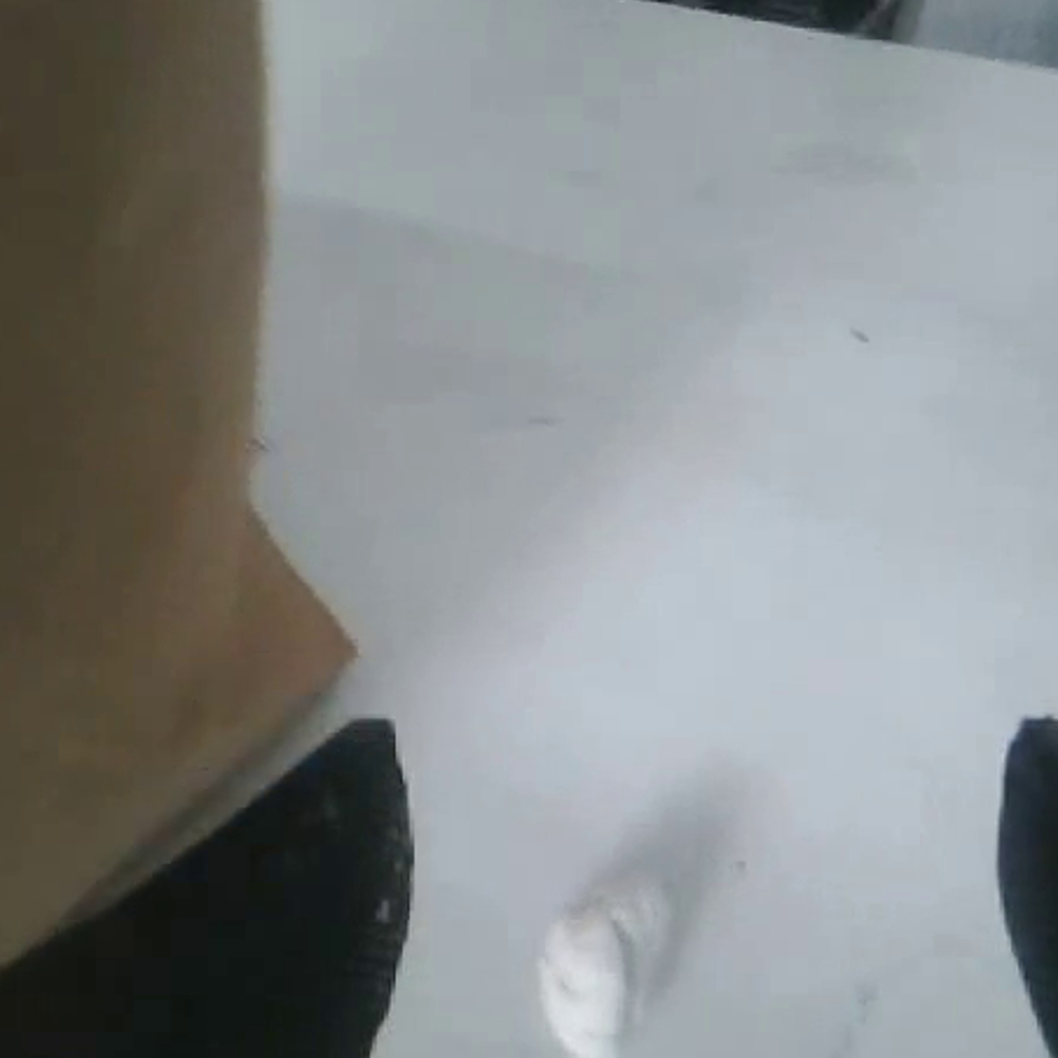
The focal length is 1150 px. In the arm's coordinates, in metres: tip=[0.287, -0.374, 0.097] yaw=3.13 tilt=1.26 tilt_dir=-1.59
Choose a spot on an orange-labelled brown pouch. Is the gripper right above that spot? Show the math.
Orange-labelled brown pouch: at (136, 640)
Spot straight below the gripper: below the image
Gap right in the image ≈ -0.081 m
Gap up in the image ≈ 0.047 m
Image right, in the arm's axes = (cos(yaw), sin(yaw)) = (cos(3.13), sin(3.13)) = (-1.000, 0.012)
Image up, in the arm's axes = (-sin(yaw), cos(yaw)) = (-0.012, -1.000)
Move = gap right × image right + gap up × image up = -0.081 × (-1.000, 0.012) + 0.047 × (-0.012, -1.000) = (0.080, -0.048) m
Target = tip + move = (0.287, -0.374) + (0.080, -0.048) = (0.367, -0.422) m
Length of the move = √(0.080² + (-0.048)²) = 0.093 m
Lined up (within 0.02 m)? 0.093 ≥ 0.02, so no
